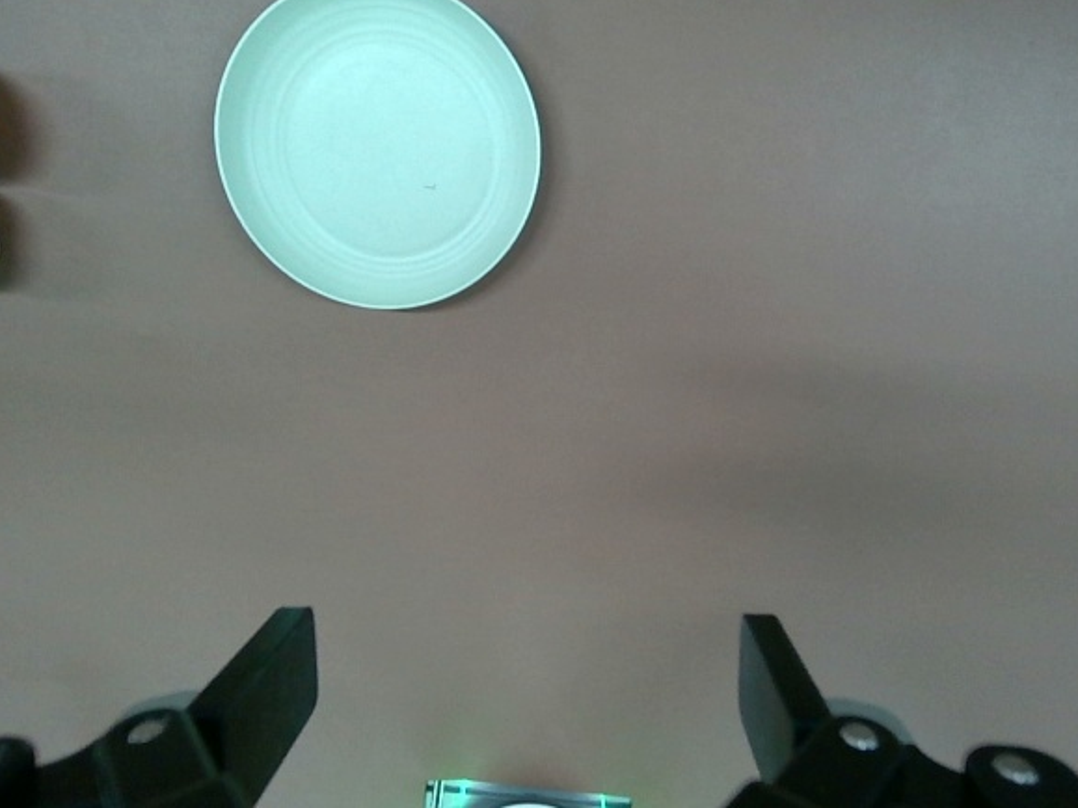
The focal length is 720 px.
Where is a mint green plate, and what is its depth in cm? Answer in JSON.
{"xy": [377, 127], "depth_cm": 51.8}
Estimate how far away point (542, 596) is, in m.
0.61
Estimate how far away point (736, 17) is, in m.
0.51
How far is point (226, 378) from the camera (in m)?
0.57
